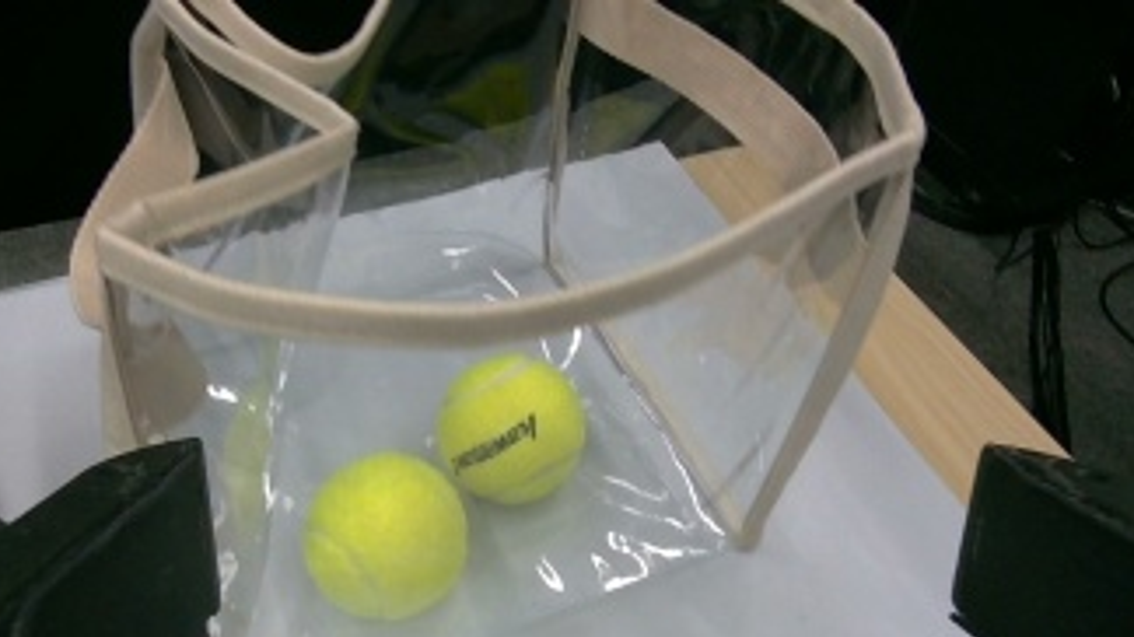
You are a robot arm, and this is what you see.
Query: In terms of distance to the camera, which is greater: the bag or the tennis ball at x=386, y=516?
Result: bag
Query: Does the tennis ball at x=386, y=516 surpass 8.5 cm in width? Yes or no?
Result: No
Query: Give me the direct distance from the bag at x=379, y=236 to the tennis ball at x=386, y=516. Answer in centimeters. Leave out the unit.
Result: 22.6
